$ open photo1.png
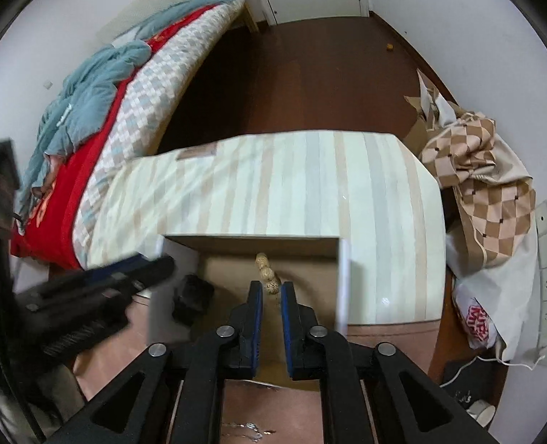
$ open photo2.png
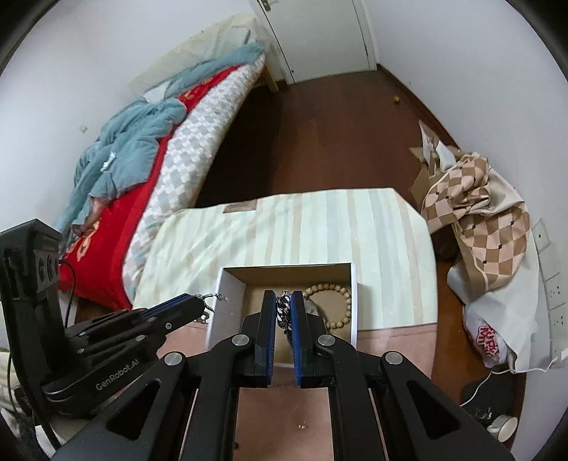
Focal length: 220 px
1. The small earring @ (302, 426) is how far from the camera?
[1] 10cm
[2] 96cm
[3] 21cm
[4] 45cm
3
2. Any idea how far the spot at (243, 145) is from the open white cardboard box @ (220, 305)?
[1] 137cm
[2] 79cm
1
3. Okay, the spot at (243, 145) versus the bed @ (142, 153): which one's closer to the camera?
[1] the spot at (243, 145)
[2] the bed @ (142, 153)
2
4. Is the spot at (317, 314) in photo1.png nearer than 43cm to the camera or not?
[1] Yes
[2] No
1
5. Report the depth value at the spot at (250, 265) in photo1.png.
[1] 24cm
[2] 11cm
1
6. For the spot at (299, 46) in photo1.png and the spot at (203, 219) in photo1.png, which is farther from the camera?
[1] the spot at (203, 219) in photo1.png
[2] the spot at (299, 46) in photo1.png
2
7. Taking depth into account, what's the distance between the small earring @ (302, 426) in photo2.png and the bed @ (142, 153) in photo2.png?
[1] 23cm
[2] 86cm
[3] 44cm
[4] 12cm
2
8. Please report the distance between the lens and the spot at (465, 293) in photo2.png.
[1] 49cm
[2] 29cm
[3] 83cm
1
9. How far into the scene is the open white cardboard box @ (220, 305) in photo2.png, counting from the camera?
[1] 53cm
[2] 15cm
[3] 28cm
3
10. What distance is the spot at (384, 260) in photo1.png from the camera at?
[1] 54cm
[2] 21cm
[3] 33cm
2
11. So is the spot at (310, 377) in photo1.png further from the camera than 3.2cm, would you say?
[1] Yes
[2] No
1
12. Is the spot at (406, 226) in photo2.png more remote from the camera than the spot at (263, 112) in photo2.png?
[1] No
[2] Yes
1
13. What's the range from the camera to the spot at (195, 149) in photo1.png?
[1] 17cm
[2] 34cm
2
